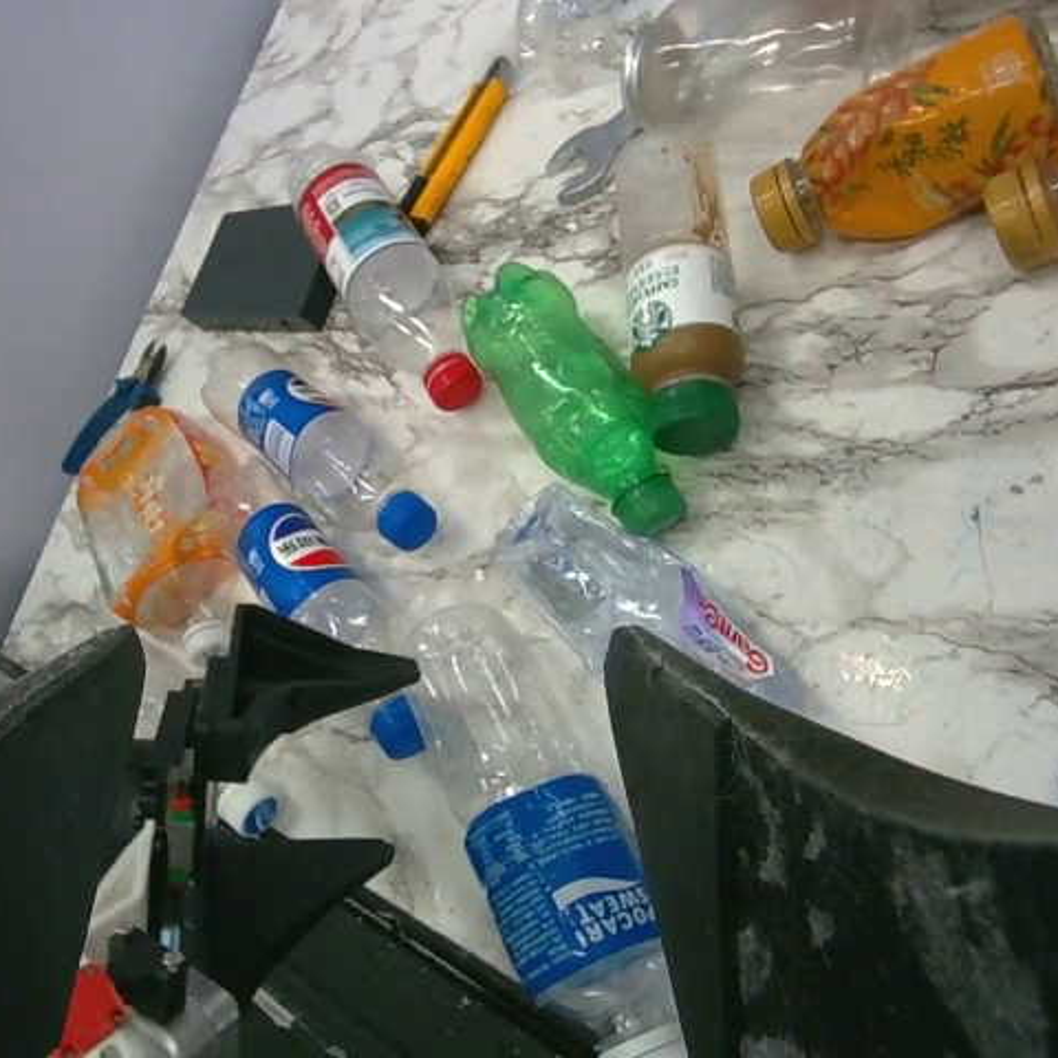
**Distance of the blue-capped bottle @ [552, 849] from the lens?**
It's 34 cm away.

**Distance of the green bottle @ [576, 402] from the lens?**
It's 41 cm away.

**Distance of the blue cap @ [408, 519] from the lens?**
It's 47 cm away.

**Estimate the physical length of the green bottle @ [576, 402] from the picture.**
Maybe 15 cm.

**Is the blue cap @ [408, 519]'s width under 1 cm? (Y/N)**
N

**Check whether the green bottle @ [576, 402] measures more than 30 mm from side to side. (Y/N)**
Y

